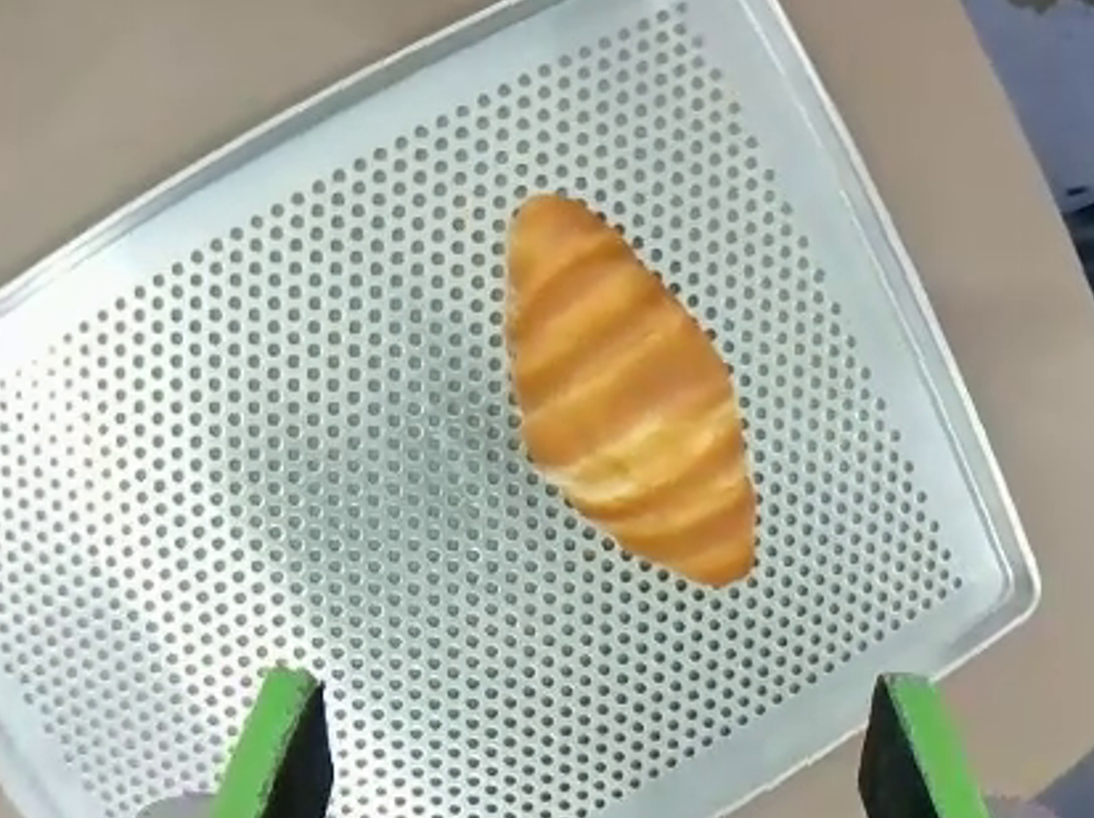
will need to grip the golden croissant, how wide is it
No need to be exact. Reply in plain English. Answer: roughly 7 centimetres
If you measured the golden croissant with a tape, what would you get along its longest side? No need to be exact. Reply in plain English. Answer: Best guess, 12 centimetres.
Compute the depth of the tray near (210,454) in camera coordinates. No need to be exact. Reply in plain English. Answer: I'd say 32 centimetres.
